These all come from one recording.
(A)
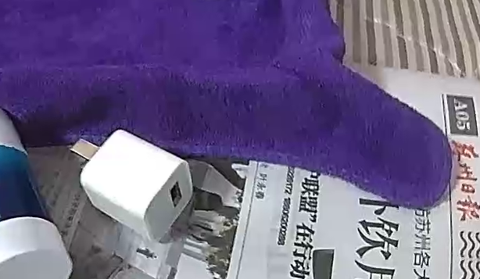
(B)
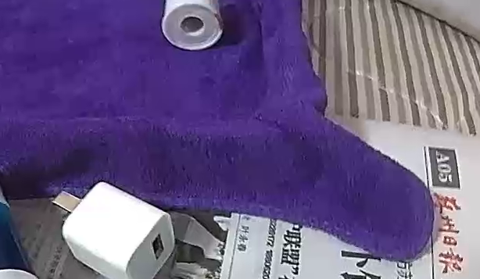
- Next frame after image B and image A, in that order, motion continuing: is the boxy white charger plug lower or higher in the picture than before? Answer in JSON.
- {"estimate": "higher"}
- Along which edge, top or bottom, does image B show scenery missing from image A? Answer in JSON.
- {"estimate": "top"}
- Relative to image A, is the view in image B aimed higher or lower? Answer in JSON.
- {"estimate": "higher"}
